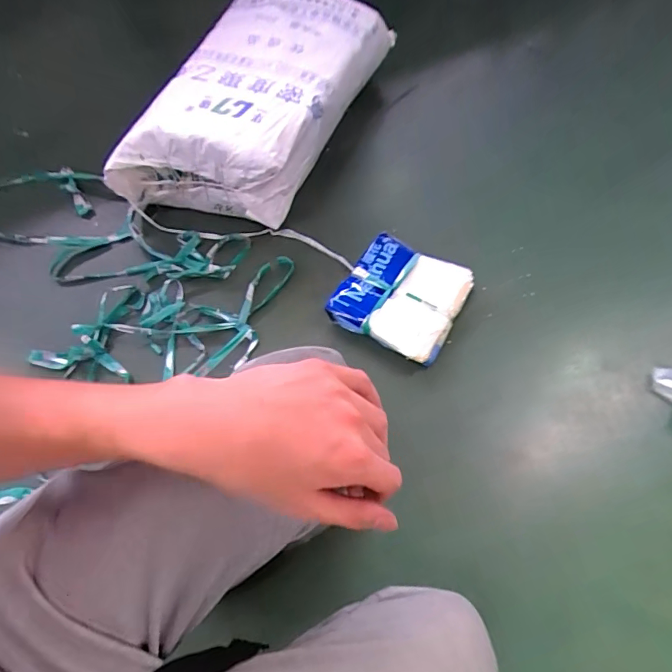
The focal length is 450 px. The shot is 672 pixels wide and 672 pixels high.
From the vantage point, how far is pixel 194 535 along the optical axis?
0.906ft

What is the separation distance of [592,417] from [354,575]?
500 millimetres

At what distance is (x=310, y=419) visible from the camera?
243 millimetres

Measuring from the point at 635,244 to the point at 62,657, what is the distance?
127.1 cm

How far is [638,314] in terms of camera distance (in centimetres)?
101.9

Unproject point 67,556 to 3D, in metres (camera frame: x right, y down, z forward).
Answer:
(-0.179, 0.147, 0.302)

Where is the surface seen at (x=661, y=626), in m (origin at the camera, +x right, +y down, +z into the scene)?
(0.480, 0.428, 0.668)

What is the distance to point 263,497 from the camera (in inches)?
9.39

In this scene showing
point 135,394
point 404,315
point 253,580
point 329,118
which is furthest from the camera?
point 329,118

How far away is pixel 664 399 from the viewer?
2.705 feet

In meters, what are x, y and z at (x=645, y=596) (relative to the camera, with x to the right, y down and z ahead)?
(0.471, 0.396, 0.688)

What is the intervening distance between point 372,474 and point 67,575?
8.73 inches

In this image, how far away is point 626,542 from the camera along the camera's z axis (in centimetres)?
72.8

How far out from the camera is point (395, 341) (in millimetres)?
844

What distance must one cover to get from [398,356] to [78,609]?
67.3cm

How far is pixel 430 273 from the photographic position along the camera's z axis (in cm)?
91.3

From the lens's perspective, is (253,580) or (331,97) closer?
(253,580)

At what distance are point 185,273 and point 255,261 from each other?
16.0 cm

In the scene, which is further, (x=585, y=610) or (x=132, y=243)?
(x=132, y=243)

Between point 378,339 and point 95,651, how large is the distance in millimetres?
632

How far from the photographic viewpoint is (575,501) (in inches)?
30.25

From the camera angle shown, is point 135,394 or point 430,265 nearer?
point 135,394

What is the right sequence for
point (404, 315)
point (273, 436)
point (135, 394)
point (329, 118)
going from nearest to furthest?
point (273, 436) → point (135, 394) → point (404, 315) → point (329, 118)
